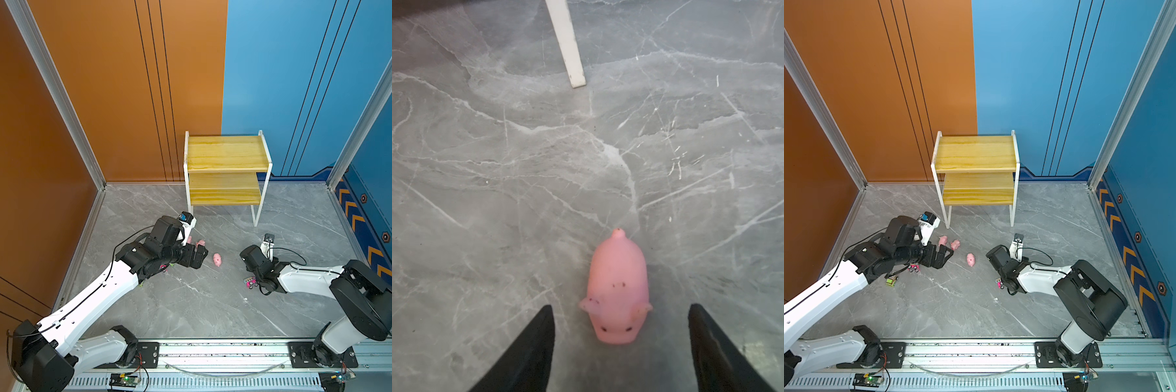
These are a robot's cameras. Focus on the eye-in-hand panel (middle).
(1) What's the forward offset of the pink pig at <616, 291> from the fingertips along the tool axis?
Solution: 0.010 meters
